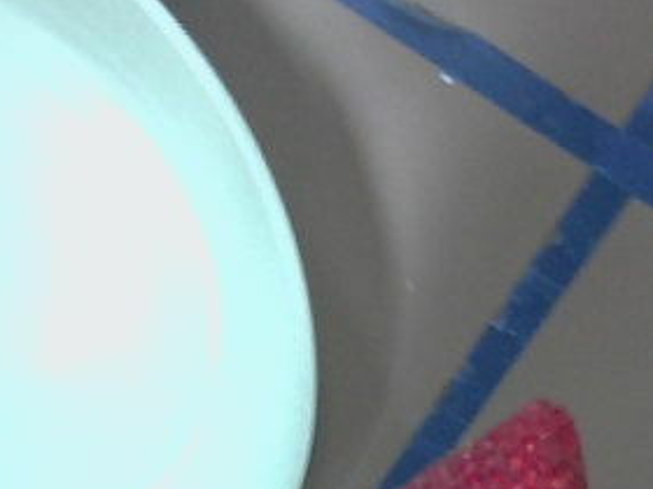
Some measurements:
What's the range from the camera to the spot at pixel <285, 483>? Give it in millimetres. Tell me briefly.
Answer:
From where the picture was taken, the spot at pixel <285, 483> is about 235 millimetres away.
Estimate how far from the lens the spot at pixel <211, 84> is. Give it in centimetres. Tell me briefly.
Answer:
Relative to the camera, the spot at pixel <211, 84> sits at a depth of 21.0 centimetres.
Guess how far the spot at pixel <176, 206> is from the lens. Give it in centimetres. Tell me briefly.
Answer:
The spot at pixel <176, 206> appears at a camera distance of 23.9 centimetres.
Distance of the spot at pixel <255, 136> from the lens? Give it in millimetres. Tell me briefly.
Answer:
From where the picture was taken, the spot at pixel <255, 136> is about 241 millimetres away.
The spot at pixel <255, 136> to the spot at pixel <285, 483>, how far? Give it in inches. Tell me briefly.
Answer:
From the spot at pixel <255, 136> to the spot at pixel <285, 483> it is 3.0 inches.
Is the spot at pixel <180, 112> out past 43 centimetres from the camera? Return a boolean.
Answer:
false
